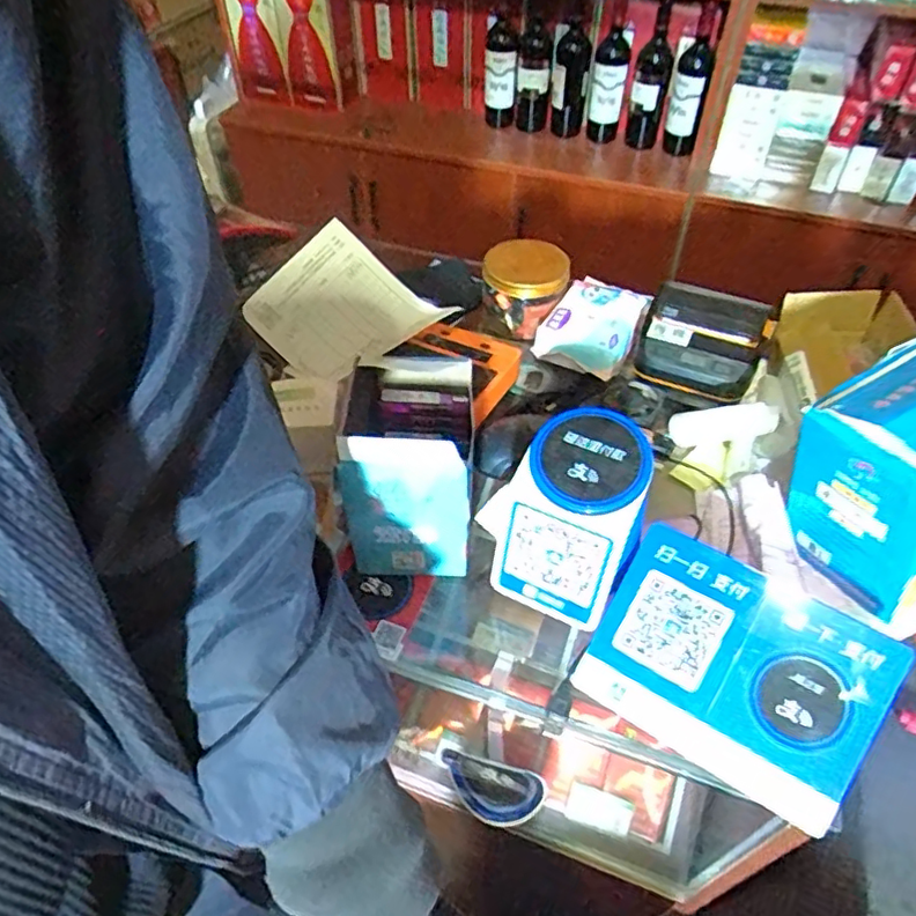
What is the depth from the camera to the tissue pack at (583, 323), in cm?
65.0
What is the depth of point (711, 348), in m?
0.596
